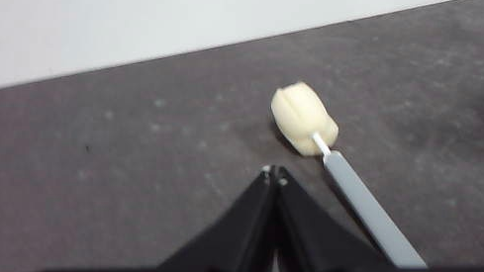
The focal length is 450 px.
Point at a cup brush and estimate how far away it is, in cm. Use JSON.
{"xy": [303, 120], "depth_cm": 45.1}
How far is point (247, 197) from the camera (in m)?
0.110
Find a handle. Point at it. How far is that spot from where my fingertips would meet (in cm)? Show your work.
Where the fingertips would meet: pixel (274, 182), depth ~ 13.3 cm
Handle: pixel (391, 239), depth ~ 32.4 cm
Forward = object depth - fingertip depth = 32.4 - 13.3 = 19.1 cm
Right of the fingertips ~ 8.4 cm
Down from the fingertips ~ 8.0 cm
Total distance = sqrt(forward**2 + right**2 + down**2) = sqrt(19.1**2 + 8.4**2 + 8.0**2) = 22.3 cm
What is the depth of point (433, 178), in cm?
41.4
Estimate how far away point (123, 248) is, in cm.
35.7
